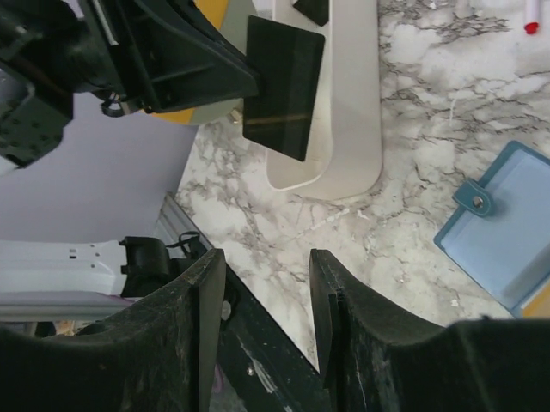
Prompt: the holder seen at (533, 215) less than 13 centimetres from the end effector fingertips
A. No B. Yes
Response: A.

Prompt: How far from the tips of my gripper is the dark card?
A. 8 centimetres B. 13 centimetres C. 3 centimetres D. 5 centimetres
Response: B.

